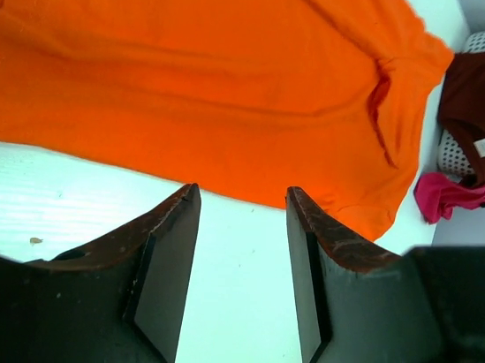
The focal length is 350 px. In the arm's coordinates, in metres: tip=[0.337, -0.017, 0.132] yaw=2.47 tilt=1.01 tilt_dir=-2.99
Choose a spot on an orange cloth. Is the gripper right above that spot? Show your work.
Orange cloth: pixel (249, 69)
Going straight down, the gripper lands at: (117, 154)
Offset right in the picture: about 0.117 m
Offset up in the picture: about 0.056 m
Picture right, in the arm's axes = (cos(yaw), sin(yaw)) = (cos(2.47), sin(2.47)) = (-0.783, 0.622)
Picture up, in the arm's axes = (-sin(yaw), cos(yaw)) = (-0.622, -0.783)
Move = offset right * picture right + offset up * picture up = 0.117 * (-0.783, 0.622) + 0.056 * (-0.622, -0.783) = (-0.126, 0.029) m
New position = tip + move = (0.337, -0.017) + (-0.126, 0.029) = (0.211, 0.012) m
Distance to move = sqrt((-0.126)^2 + 0.029^2) = 0.129 m
Lined up (within 0.02 m)? 0.129 >= 0.02, so no
